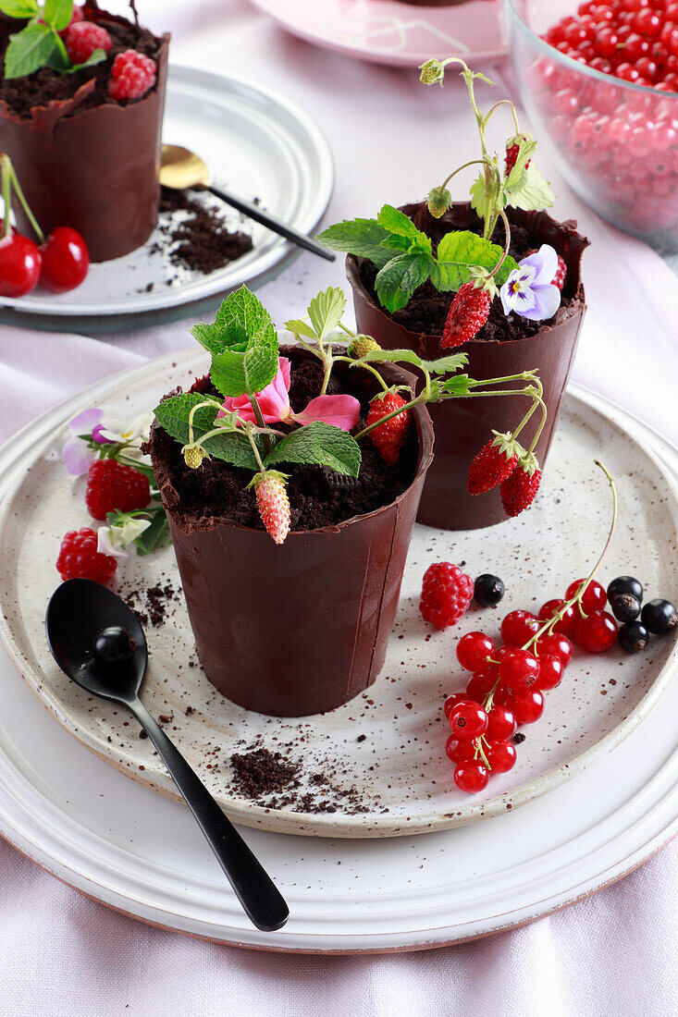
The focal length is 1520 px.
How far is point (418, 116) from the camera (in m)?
0.739
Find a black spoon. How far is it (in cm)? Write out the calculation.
Position in the image: (119, 680)
Edge pixels: (61, 585), (278, 926)
Size in the image = sqrt((278 - 61)^2 + (926 - 585)^2) = 404 px
True size: about 11.7 cm
Depth = focal length * true size / size in the image = 1520 * 11.7 / 404 = 44.0 cm
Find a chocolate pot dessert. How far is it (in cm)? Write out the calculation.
Position in the image: (297, 582)
Edge pixels: (258, 710), (350, 368)
Size in the image = sqrt((350 - 258)^2 + (710 - 368)^2) = 354 px
True size: about 9.7 cm
Depth = focal length * true size / size in the image = 1520 * 9.7 / 354 = 41.6 cm
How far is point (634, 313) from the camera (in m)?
0.633
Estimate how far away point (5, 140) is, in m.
0.586
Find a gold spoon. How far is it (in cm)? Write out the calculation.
Position in the image: (199, 175)
Edge pixels: (162, 156), (333, 261)
Size in the image = sqrt((333 - 162)^2 + (261 - 156)^2) = 201 px
True size: about 8.8 cm
Depth = focal length * true size / size in the image = 1520 * 8.8 / 201 = 66.5 cm
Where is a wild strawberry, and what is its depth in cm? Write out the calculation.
Position in the image: (391, 427)
Edge pixels: (387, 392), (390, 465)
Size in the image = sqrt((390 - 387)^2 + (465 - 392)^2) = 73 px
True size: about 2.0 cm
Depth = focal length * true size / size in the image = 1520 * 2.0 / 73 = 41.6 cm
